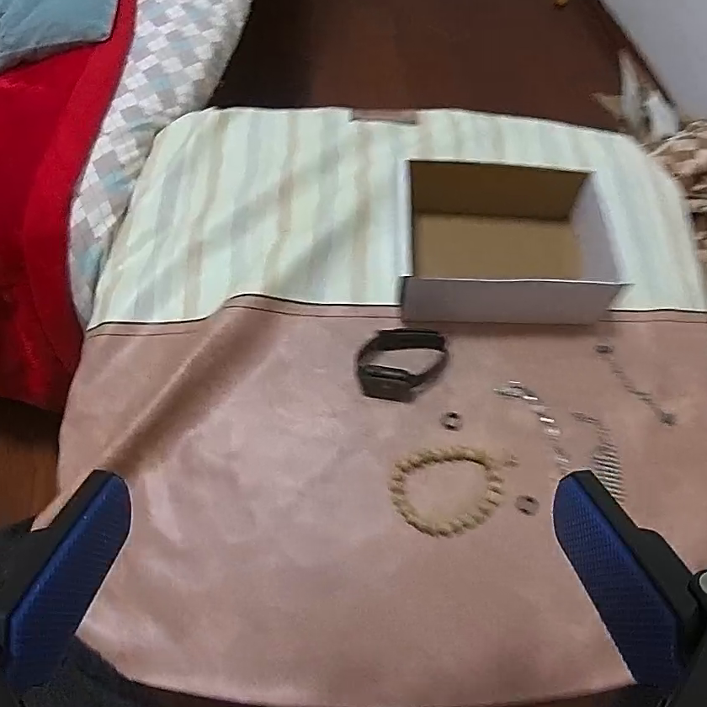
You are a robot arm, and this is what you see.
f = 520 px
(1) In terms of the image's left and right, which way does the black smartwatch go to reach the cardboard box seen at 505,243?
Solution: right
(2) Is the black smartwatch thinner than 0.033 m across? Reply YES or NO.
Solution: NO
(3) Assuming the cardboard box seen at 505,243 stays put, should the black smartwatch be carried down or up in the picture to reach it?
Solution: up
